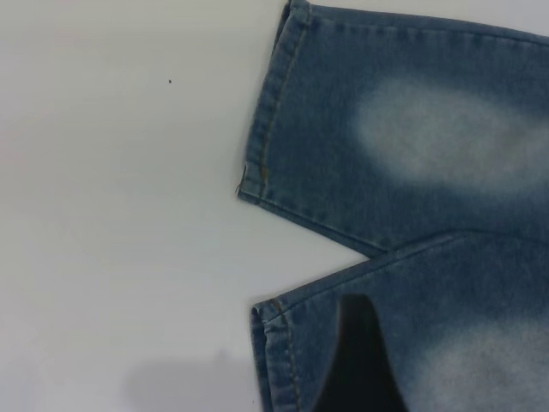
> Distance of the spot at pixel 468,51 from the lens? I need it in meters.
0.421 m
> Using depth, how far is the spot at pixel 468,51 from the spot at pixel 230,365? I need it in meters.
0.302 m
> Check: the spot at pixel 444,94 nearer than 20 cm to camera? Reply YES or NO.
NO
